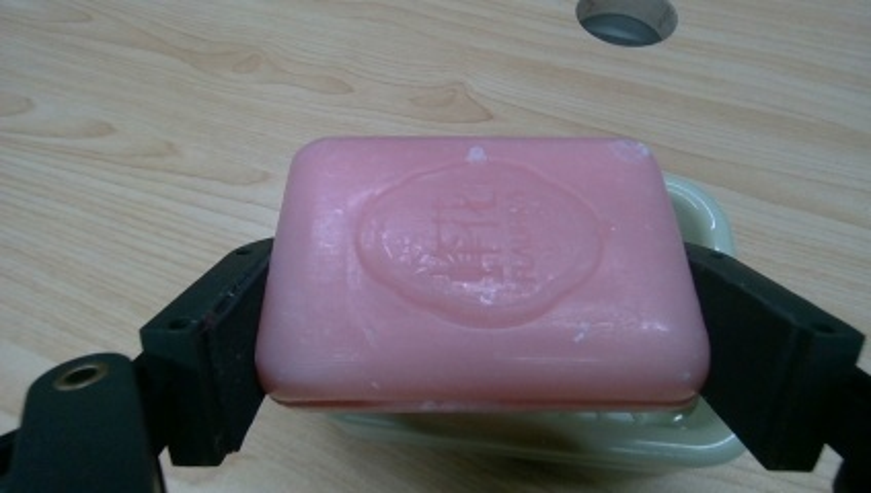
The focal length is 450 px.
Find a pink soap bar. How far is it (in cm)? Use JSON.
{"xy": [479, 288], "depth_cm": 7.2}
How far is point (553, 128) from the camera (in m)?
0.19
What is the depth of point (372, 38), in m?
0.22
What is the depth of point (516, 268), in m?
0.07
